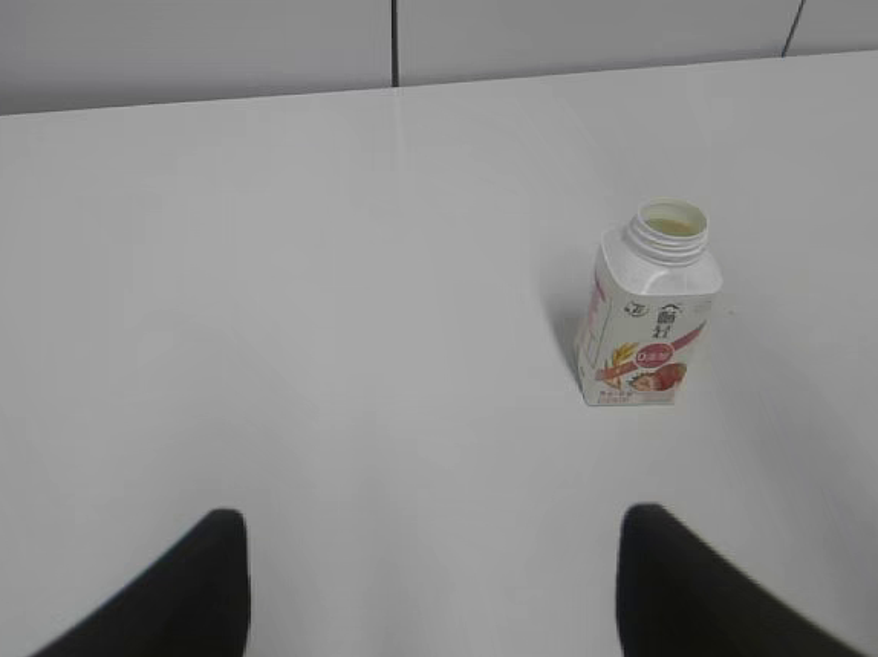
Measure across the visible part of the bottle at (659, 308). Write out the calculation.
True size: about 6.0 cm
Edge pixels: (591, 292), (709, 321)
Size in pixels = sqrt((709 - 591)^2 + (321 - 292)^2) = 122 px
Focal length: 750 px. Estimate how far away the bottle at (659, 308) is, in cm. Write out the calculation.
Depth = focal length * true size / size in pixels = 750 * 6.0 / 122 = 36.9 cm
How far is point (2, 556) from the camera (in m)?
0.377
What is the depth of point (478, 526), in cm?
38.8
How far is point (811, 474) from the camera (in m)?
0.407
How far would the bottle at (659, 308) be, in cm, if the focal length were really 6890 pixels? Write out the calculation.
Depth = focal length * true size / size in pixels = 6890 * 6.0 / 122 = 338.9 cm
